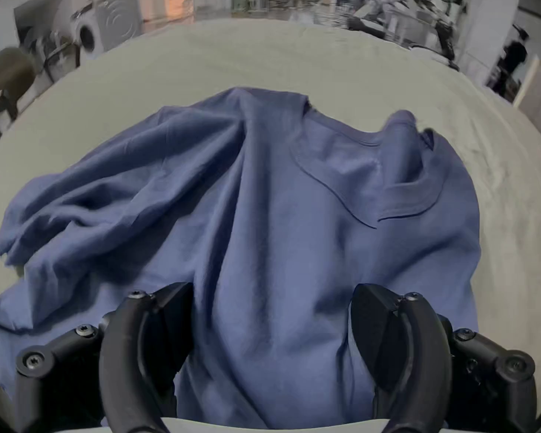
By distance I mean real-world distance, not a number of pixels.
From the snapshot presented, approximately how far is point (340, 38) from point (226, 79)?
0.43 m

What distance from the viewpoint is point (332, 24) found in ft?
9.80

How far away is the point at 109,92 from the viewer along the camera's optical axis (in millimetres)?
229

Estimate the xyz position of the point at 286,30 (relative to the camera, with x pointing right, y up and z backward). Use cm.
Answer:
(4.0, 49.2, -41.3)

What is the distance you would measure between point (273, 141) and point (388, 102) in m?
0.16

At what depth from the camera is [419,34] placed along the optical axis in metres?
2.56

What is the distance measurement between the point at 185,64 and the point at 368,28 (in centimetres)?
378.8

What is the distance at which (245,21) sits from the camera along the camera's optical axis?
1.675 ft

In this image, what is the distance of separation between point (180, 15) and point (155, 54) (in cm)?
632.0

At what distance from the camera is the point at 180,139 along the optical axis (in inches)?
7.27

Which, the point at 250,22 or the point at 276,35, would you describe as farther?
the point at 250,22

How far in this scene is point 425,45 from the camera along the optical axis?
8.870ft

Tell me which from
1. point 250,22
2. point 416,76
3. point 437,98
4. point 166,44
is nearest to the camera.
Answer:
point 437,98

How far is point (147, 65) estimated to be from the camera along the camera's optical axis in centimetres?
28.1

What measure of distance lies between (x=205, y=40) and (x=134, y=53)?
20.4 cm

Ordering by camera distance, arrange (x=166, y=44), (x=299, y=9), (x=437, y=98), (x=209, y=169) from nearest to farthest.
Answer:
(x=209, y=169) < (x=437, y=98) < (x=166, y=44) < (x=299, y=9)

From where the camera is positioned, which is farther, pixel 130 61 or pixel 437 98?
pixel 130 61

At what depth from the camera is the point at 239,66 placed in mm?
246

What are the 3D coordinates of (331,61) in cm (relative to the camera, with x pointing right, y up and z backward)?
(10.0, 25.1, -27.3)

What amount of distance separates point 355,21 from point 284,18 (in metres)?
1.83

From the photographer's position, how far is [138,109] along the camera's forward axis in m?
0.19

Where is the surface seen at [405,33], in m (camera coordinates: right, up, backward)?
(2.947, 3.843, -2.704)

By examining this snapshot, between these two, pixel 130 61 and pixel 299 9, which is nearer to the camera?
pixel 130 61
